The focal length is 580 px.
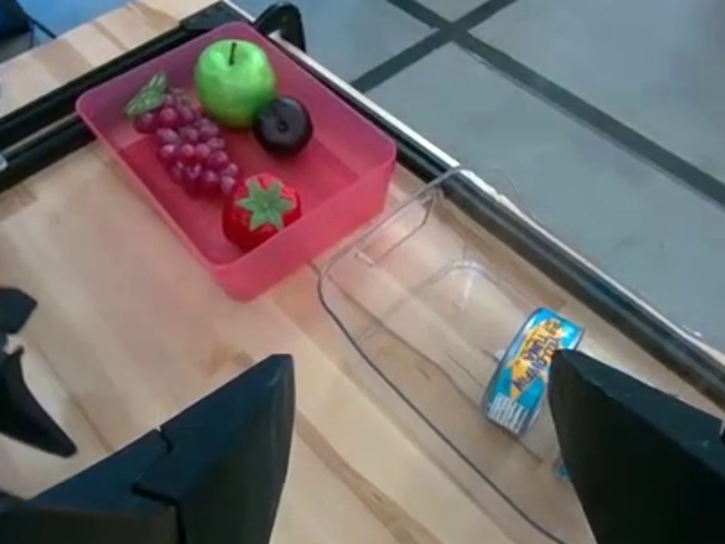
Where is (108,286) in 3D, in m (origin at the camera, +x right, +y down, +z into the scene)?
(-0.218, 0.013, 0.508)

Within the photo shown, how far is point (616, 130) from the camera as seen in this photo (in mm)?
1765

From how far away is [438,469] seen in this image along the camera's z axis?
1.343 feet

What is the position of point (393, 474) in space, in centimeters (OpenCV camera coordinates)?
(2.3, 14.3, 40.9)

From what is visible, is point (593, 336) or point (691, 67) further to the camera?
point (691, 67)

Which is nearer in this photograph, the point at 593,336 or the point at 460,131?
the point at 593,336

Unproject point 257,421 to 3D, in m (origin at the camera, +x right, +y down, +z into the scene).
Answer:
(-0.014, 0.020, 0.080)

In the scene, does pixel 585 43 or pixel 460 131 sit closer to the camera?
pixel 460 131

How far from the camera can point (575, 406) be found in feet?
0.317

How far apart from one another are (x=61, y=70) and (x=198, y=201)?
0.273 metres

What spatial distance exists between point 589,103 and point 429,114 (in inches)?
20.07

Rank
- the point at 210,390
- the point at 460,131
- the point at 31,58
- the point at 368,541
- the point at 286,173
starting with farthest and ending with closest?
1. the point at 460,131
2. the point at 31,58
3. the point at 286,173
4. the point at 210,390
5. the point at 368,541

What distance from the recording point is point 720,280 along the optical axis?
57.43 inches

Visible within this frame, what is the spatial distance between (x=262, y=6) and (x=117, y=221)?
189.6 cm

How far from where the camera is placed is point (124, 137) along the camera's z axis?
1.873ft

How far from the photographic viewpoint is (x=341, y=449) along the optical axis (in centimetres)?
42.0

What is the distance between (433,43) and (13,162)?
1704 millimetres

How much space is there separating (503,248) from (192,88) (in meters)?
0.341

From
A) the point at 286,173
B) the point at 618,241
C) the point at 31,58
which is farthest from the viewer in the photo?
the point at 618,241

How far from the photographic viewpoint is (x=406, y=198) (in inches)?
21.45

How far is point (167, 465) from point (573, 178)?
1740mm

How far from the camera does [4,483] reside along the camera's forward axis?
1.369ft

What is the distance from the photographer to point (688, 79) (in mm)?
1880
